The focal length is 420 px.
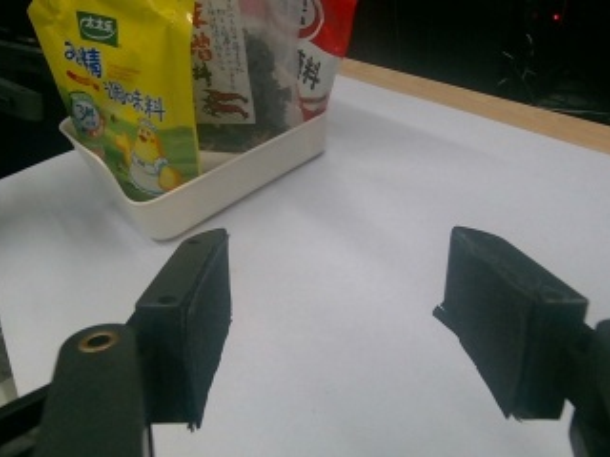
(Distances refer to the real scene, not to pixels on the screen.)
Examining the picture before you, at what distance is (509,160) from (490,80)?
1.40 meters

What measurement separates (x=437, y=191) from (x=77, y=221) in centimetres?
35.4

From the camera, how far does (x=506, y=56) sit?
161.0 cm

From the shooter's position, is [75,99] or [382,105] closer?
[75,99]

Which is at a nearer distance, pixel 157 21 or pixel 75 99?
pixel 157 21

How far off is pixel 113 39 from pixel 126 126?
0.223ft

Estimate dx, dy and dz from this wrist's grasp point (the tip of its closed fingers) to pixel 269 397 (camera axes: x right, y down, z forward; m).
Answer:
(-0.029, 0.095, 0.137)

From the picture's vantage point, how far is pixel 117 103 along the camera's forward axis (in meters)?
0.33

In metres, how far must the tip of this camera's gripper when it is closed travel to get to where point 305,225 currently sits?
0.26

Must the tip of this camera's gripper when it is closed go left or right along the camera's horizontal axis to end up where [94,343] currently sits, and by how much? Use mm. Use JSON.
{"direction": "left", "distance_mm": 42}

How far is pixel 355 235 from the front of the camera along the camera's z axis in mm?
349

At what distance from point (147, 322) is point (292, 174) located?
1.211ft

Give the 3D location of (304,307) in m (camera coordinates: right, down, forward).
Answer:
(-0.001, 0.057, 0.298)

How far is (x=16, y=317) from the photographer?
0.33m

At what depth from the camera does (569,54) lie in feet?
5.67

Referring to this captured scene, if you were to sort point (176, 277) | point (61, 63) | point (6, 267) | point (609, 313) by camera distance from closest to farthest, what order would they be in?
point (176, 277)
point (609, 313)
point (61, 63)
point (6, 267)

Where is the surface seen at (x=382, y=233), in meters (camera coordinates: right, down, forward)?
(0.064, 0.004, 0.346)

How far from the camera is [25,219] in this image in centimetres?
43.1

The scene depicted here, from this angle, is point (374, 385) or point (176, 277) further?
point (374, 385)

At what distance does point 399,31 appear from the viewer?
1478 mm

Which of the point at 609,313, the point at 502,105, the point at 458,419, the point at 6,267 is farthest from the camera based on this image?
the point at 502,105

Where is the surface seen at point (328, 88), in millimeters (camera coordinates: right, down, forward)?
(23, -135, 398)

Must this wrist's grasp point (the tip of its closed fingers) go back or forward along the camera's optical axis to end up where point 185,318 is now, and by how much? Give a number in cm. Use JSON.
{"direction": "back", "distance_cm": 4.4}

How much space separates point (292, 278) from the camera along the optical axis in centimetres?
32.1

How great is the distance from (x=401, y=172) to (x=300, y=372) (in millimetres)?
231

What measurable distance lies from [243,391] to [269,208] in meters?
0.18

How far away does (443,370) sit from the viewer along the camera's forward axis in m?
0.25
